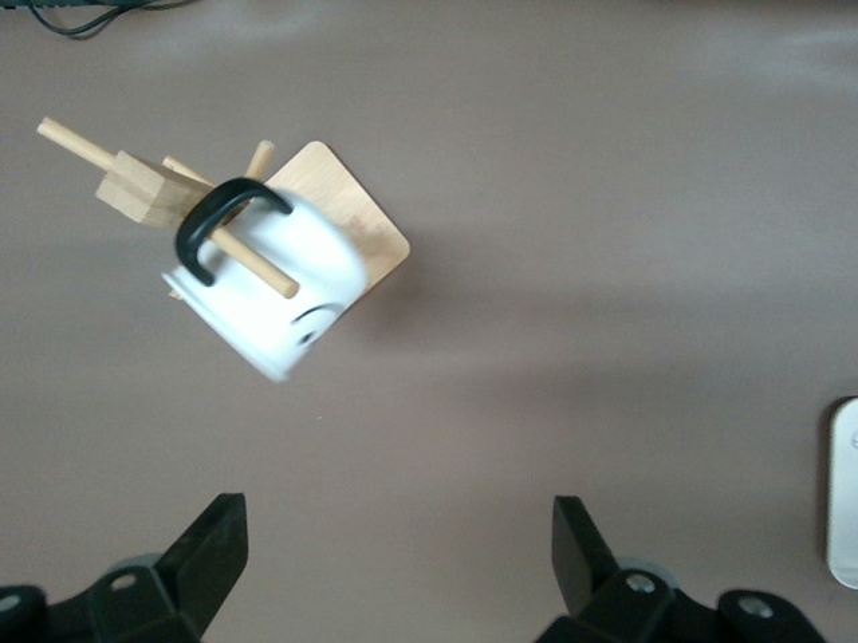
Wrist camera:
Operator: How far is it from the fingertips to the black handle located at x=216, y=206? Use cm. Return JSON.
Robot: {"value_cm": 18.5}
Operator: Distance and direction, both horizontal and vertical, from the gripper's aim to the cup located at x=272, y=328? Use cm. Return JSON. Use signs: + is right and up.
Robot: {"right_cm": -8.0, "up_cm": 5.0}
